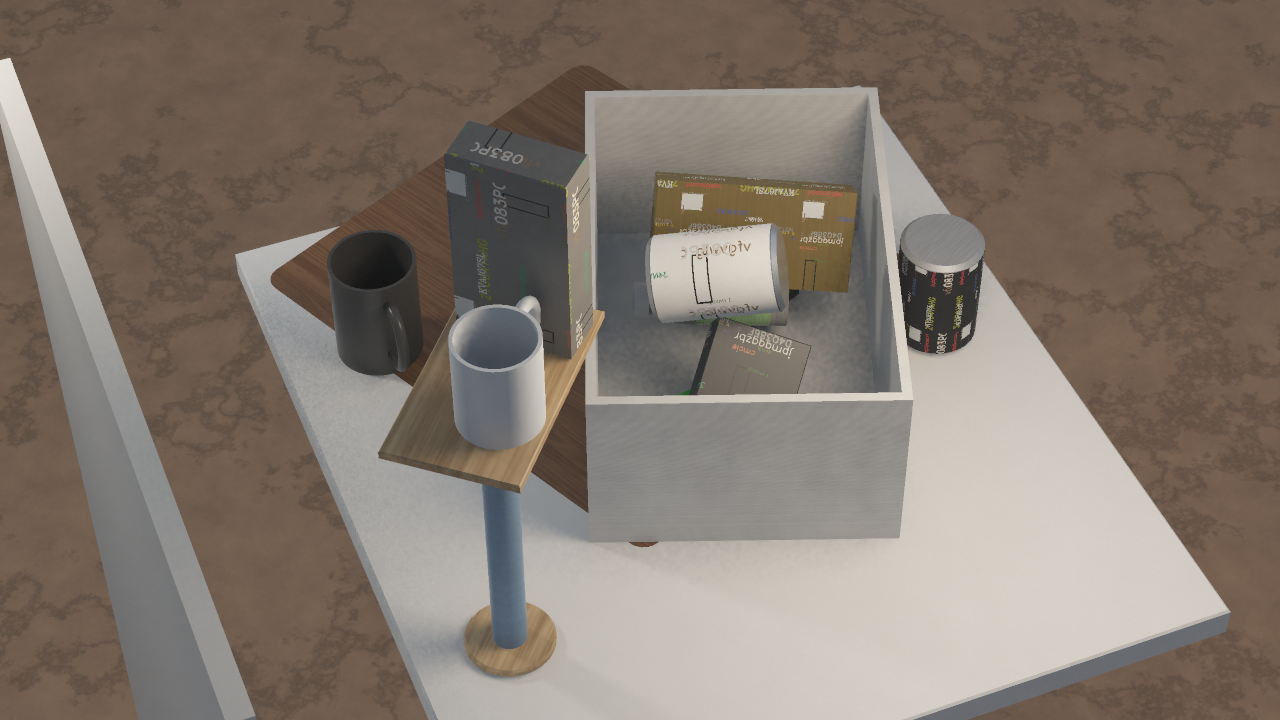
> Measure the mug at (375, 302) to pixel (778, 99), straight line.
a: 0.15 meters b: 0.24 meters c: 0.40 meters d: 0.09 meters
c
> Measure pixel (725, 448) to the box at (521, 229), straight line.
a: 0.17 meters b: 0.35 meters
b
> Measure pixel (1144, 717) to pixel (327, 109), straight line.
a: 1.08 meters b: 1.53 meters c: 3.02 meters d: 2.15 meters
b
> Measure pixel (642, 240) to pixel (805, 297), straight line.
a: 0.11 meters b: 0.07 meters c: 0.17 meters
c
> Which is nearer to us in this shot, the mug at (375, 302) or the box at (521, 229)?
a: the mug b: the box
b
> what depth is pixel (805, 297) at
a: 1.58 meters b: 1.02 meters c: 2.47 meters d: 3.85 meters
c
> Check if pixel (1144, 717) is closer to camera than pixel (725, 448).
a: Yes b: No
b
